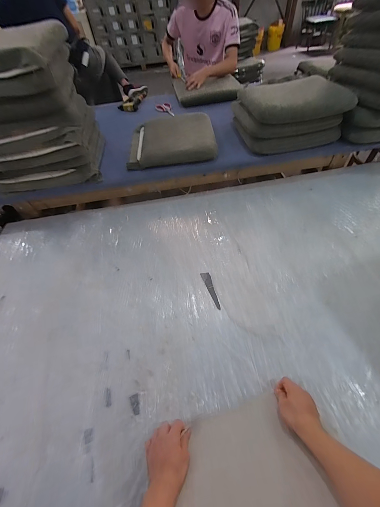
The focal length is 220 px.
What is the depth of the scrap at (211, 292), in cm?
82.8
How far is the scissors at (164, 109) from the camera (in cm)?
147.0
